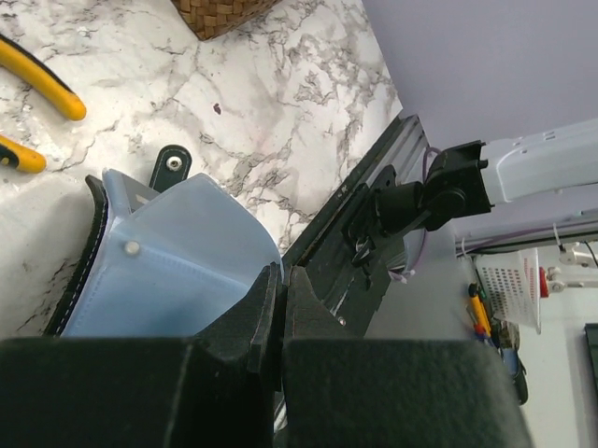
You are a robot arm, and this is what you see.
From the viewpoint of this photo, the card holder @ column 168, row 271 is 0.158 metres away.
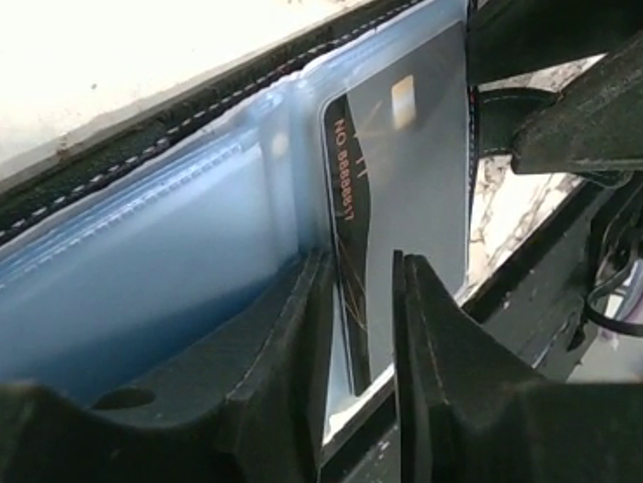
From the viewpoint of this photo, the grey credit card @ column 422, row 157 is 0.166 metres away.
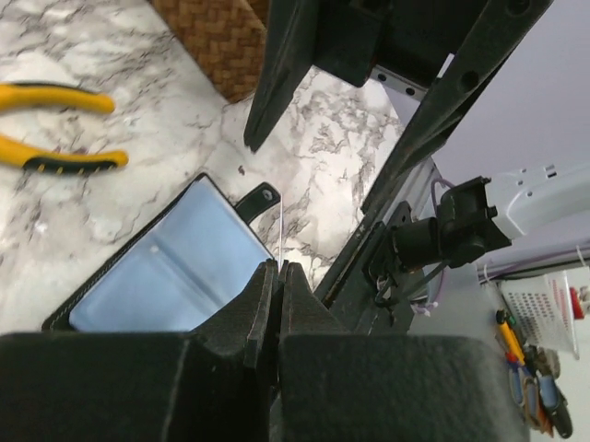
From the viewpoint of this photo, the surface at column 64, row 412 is 0.030 metres away.
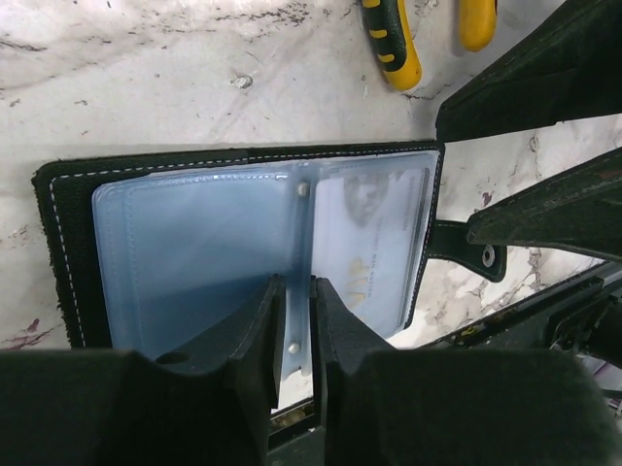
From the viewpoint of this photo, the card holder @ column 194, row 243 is 0.119 metres away.
